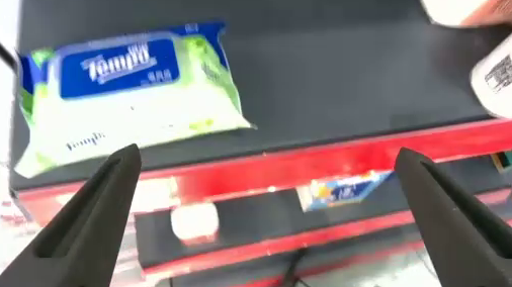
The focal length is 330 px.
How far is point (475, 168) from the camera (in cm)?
80.5
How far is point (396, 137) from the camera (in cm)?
32.6
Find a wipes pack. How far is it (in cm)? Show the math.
Location: (139, 89)
Edge pixels: (24, 115), (228, 69)
Size in the image = sqrt((228 - 24)^2 + (115 - 69)^2) = 209 px
True size: about 18.4 cm
Depth = focal length * true size / size in the image = 330 * 18.4 / 209 = 29.1 cm
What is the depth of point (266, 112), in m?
0.33
